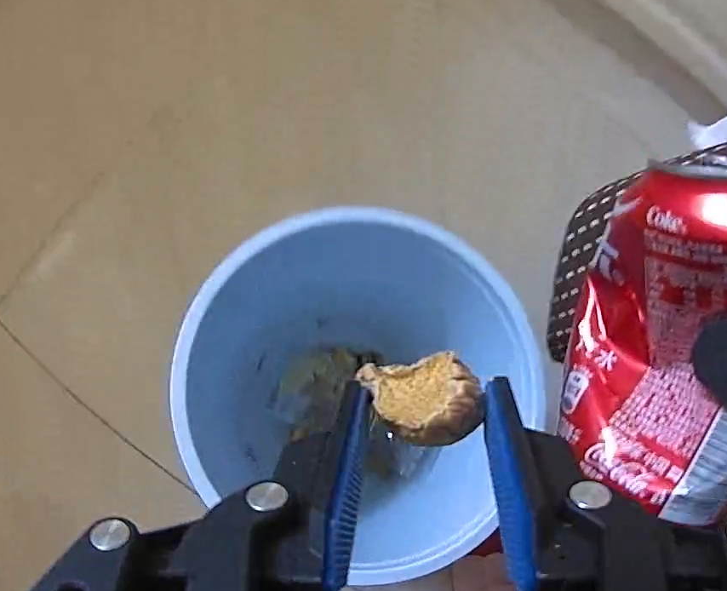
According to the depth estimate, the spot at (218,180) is 61.5 centimeters from the camera.
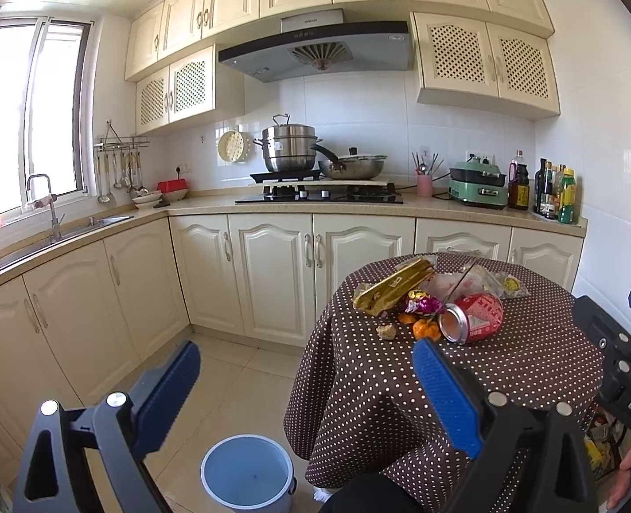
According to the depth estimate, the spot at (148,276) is 121.2 centimeters from the camera.
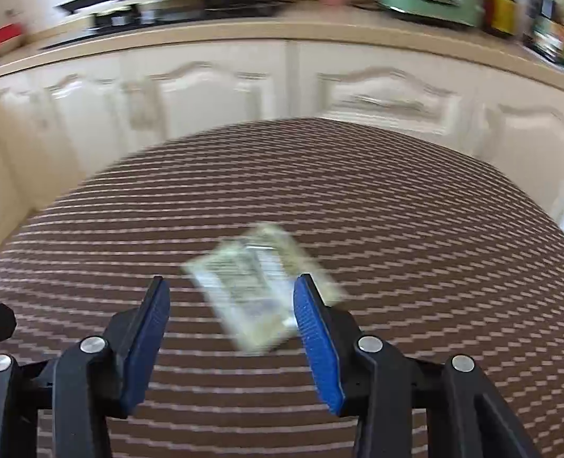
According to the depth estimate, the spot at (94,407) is 5.2 centimeters from the camera.
